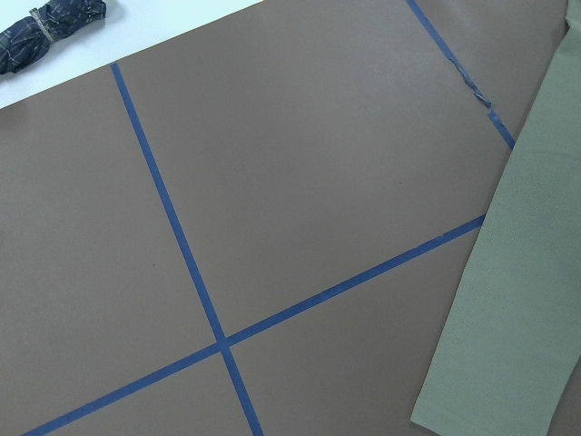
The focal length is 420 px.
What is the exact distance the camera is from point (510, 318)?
0.444 m

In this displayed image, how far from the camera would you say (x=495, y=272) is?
18.11 inches

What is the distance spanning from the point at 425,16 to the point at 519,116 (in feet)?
0.601

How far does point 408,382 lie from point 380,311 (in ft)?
0.248

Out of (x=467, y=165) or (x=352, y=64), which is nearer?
(x=467, y=165)

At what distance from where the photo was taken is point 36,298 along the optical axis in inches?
18.74

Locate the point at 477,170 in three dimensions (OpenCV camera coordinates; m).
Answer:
(0.219, -0.059, 0.497)

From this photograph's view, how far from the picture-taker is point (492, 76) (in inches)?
20.92

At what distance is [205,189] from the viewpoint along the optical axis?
0.506m

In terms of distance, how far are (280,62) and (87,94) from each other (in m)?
0.258

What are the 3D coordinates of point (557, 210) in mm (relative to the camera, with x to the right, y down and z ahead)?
(302, -12, 477)

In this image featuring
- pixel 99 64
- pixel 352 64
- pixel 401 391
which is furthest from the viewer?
pixel 99 64

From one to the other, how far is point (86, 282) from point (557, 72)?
0.624m

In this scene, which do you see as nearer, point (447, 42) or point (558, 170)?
point (558, 170)

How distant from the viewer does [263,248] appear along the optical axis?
0.481 m

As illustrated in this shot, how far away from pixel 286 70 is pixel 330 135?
0.112m

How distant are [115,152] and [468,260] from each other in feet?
1.440

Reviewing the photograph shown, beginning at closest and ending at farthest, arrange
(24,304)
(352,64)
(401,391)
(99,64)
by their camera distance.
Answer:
(401,391)
(24,304)
(352,64)
(99,64)

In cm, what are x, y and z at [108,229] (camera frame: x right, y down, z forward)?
(-21.5, 1.0, 49.7)

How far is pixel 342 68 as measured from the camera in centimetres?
54.8

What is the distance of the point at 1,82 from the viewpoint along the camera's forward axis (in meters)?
0.674

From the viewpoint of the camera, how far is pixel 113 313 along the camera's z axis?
466 millimetres

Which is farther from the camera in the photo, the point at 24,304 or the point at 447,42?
the point at 447,42
